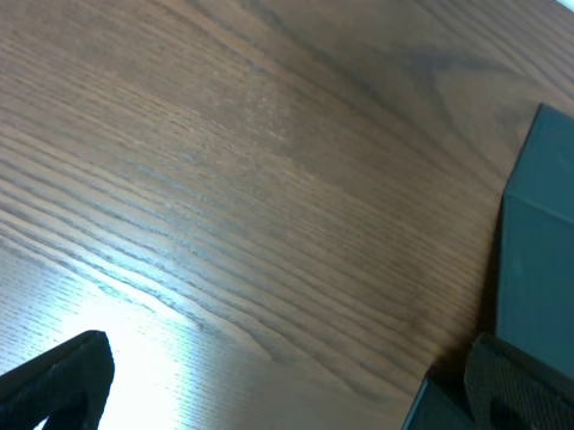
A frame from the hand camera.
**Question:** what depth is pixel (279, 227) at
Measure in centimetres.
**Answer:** The camera is 29.1cm from pixel (279, 227).

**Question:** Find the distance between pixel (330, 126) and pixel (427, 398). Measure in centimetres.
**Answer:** Approximately 23.2cm.

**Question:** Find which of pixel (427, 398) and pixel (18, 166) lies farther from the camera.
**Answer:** Pixel (427, 398) is the farther one.

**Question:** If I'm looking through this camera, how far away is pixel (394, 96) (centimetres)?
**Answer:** Around 29.5cm.

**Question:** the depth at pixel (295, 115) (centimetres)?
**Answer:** 28.5cm from the camera.

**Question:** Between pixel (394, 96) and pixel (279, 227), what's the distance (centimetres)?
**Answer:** Looks like 13.2cm.

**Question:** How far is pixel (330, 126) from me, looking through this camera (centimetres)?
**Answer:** Its depth is about 29.0cm.

